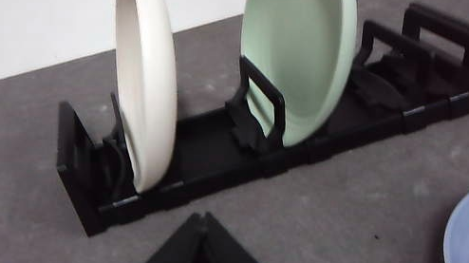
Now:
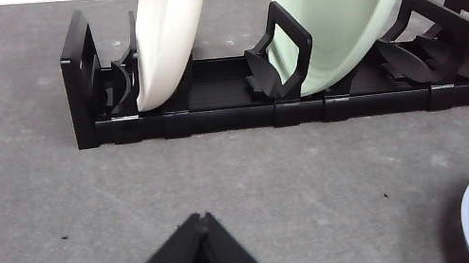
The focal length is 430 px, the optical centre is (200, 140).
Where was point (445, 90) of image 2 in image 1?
[417, 113]
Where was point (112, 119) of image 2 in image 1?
[113, 203]
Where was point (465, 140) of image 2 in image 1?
[443, 161]
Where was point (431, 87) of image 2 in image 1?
[403, 113]
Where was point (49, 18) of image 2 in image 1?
[35, 91]
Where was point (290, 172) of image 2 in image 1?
[286, 227]
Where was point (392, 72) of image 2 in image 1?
[366, 99]
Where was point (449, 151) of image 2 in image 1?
[429, 176]
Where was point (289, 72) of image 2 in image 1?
[269, 120]
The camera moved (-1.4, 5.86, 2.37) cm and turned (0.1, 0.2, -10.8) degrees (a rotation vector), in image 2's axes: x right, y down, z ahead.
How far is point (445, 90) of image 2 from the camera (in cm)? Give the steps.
Same point in image 1: (417, 113)
Lens distortion: small
With the camera's turn undone = (417, 113) rotated by (-0.1, -0.2, 10.8) degrees = (416, 155)
Parallax in y = 155 − 90 = 65 px
Pixels from centre = 155 − 140 = 15 px
Depth = (focal length × move down − pixels from centre × move ahead) ÷ parallax = (430 × 5.86 − 15 × 2.37) ÷ 65 = (2519.8 − 35.55) ÷ 65 = 2484.25 ÷ 65 = 38.2 cm
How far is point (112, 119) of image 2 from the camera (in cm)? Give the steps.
Same point in image 1: (113, 203)
Lens distortion: small
With the camera's turn undone = (113, 203) rotated by (-0.1, -0.2, 10.8) degrees = (101, 186)
Parallax in y = 186 − 119 = 67 px
Pixels from centre = 186 − 140 = 46 px
Depth = (focal length × move down − pixels from centre × move ahead) ÷ parallax = (430 × 5.86 − 46 × 2.37) ÷ 67 = (2519.8 − 109.02) ÷ 67 = 2410.78 ÷ 67 = 36.0 cm
